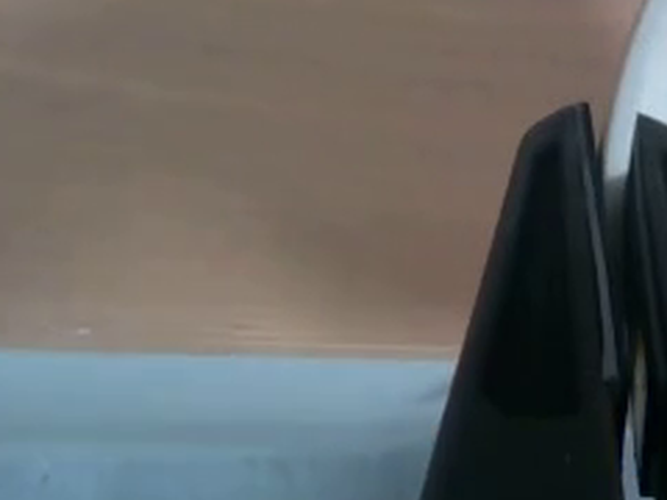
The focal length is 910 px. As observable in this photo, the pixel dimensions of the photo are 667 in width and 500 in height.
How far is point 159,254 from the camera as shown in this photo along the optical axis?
0.663 feet

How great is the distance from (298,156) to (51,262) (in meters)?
0.056

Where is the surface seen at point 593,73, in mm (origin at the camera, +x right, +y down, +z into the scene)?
(71, -49, 240)

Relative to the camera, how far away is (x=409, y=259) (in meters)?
0.213

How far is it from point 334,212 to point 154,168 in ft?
0.130

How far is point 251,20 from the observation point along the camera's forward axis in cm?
22.4

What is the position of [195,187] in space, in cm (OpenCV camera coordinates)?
(-2.9, -1.4, 20.8)

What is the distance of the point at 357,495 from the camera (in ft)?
3.153

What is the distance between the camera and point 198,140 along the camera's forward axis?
0.212 meters

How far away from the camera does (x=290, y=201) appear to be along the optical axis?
21.2 centimetres

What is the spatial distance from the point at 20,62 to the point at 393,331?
0.323ft

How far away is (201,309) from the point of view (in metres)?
0.200

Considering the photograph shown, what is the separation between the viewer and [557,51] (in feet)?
0.787

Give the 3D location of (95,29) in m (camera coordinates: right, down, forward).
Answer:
(-0.051, -0.050, 0.215)

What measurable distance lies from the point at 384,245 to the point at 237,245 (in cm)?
3.3

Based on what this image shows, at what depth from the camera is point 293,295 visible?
0.672ft
